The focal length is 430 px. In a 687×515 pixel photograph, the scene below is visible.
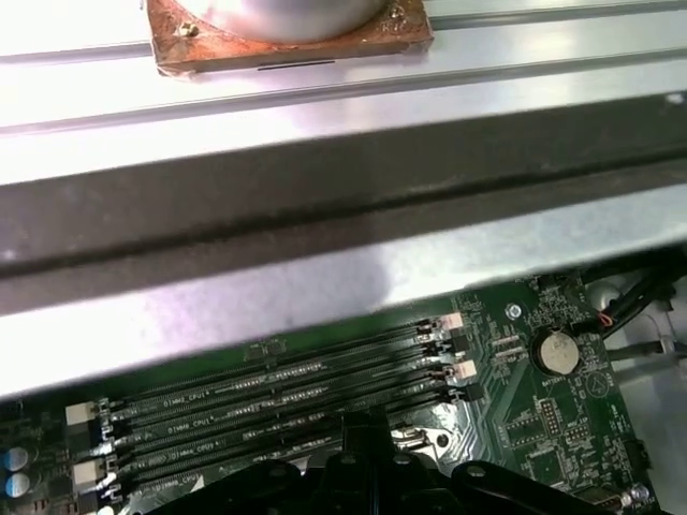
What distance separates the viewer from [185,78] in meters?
0.225

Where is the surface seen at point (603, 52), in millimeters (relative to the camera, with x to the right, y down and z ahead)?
(173, -138, 277)

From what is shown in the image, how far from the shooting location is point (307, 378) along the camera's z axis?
18.1 centimetres

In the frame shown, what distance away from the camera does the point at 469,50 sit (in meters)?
0.260

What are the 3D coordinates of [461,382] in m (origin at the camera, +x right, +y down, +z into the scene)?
(0.052, 0.053, 0.185)

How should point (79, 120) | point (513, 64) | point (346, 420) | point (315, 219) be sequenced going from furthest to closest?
point (513, 64) > point (79, 120) > point (346, 420) > point (315, 219)

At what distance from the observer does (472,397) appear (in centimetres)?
17.5

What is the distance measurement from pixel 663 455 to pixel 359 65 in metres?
0.267

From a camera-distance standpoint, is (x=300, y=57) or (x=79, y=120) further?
(x=300, y=57)

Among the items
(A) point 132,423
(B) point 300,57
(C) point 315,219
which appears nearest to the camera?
(C) point 315,219

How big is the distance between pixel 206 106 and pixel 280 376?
0.478 ft

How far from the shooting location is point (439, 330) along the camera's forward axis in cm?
18.5

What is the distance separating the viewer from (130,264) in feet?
0.127

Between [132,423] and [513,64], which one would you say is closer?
[132,423]

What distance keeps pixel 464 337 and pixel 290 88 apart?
0.528 feet

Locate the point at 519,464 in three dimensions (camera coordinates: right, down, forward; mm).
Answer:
(80, 91, 191)

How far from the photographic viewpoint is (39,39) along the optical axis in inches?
8.56

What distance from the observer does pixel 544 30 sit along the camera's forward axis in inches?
10.78

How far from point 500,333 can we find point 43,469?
0.199 meters

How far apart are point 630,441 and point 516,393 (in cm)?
6.1

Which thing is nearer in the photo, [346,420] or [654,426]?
[346,420]

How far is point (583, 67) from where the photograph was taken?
27.1cm

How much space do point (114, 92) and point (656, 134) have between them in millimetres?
239
